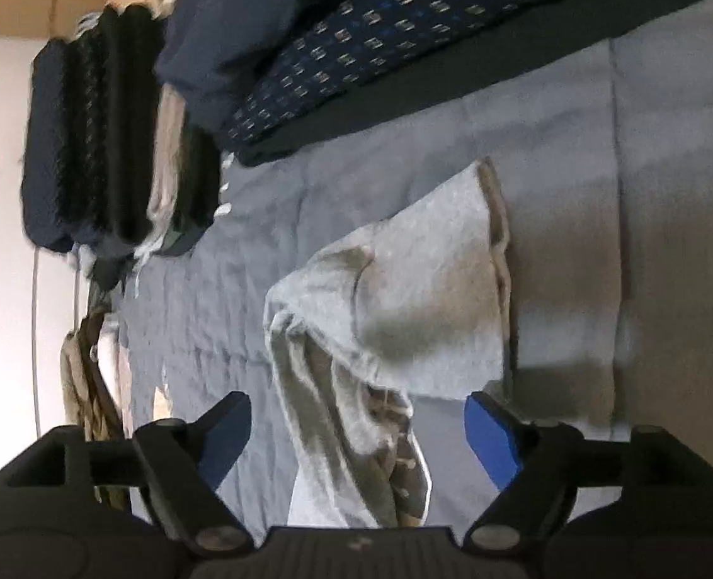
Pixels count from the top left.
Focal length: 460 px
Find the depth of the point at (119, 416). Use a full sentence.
The distance from the camera to the point at (119, 416) is 123.6 cm.
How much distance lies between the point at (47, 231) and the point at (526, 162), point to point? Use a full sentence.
The point at (526, 162) lies at a distance from the point at (47, 231) of about 48.9 cm.
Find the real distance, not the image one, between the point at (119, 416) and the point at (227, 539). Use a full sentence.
The point at (227, 539) lies at a distance from the point at (119, 416) of about 140.9 cm.
